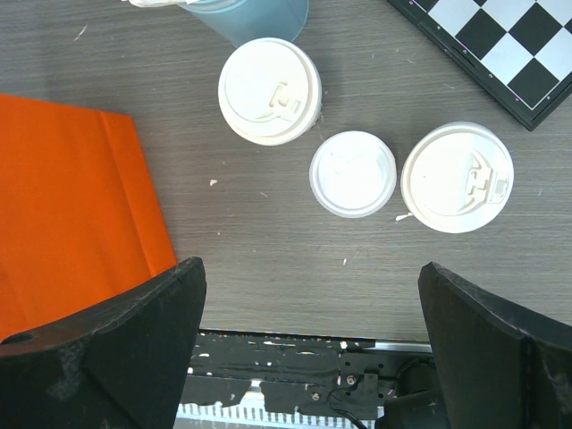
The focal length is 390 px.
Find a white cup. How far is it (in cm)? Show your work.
Location: (269, 82)
Endpoints: (246, 44), (293, 138)
Size in the image = sqrt((293 - 246)^2 + (138 - 44)^2) = 105 px
Physical size: about 8.7 cm
Distance = focal length * physical size / size in the image = 390 * 8.7 / 105 = 32.3 cm
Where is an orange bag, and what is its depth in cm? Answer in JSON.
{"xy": [56, 234], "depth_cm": 32.8}
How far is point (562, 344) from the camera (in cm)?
6.7
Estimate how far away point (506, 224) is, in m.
0.426
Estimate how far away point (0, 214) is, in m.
0.283
